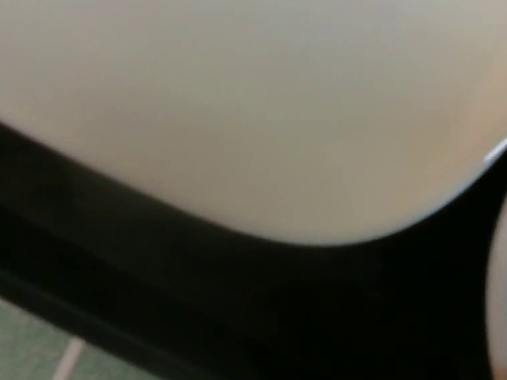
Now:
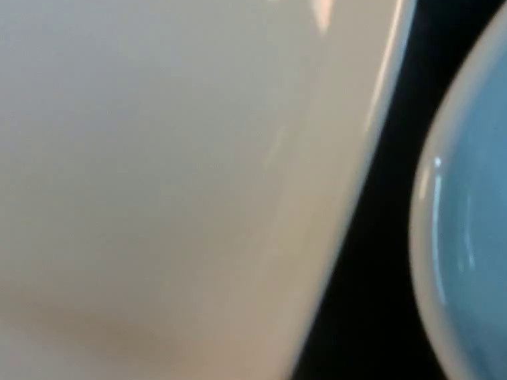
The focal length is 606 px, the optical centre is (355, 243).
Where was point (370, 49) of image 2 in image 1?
out of view
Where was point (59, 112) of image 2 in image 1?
out of view
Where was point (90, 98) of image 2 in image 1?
out of view
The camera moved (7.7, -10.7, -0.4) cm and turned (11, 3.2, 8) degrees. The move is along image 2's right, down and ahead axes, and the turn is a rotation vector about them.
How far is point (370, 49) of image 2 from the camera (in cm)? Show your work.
Match in image 1: out of view, so can't triangulate
Depth by eye ≈ 11.4 cm
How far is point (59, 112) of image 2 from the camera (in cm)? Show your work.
Match in image 1: out of view, so can't triangulate
Depth by eye ≈ 10.5 cm
